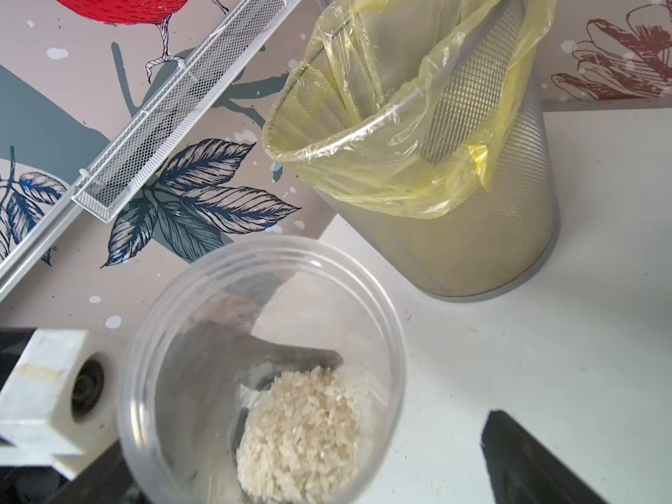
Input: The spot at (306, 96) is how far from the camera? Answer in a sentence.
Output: By my estimate, the spot at (306, 96) is 15.9 inches from the camera.
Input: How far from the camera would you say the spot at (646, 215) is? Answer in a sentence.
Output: From the viewpoint of this photo, the spot at (646, 215) is 13.9 inches away.
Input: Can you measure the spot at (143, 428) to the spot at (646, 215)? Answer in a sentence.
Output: A string stretched from the spot at (143, 428) to the spot at (646, 215) would measure 18.4 inches.
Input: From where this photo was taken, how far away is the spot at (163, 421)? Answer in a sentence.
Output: By my estimate, the spot at (163, 421) is 3.9 inches from the camera.
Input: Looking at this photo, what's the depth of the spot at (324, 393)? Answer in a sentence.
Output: The spot at (324, 393) appears at a camera distance of 6.2 inches.
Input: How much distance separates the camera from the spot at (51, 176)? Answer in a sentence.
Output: The camera sees the spot at (51, 176) at a depth of 18.7 inches.
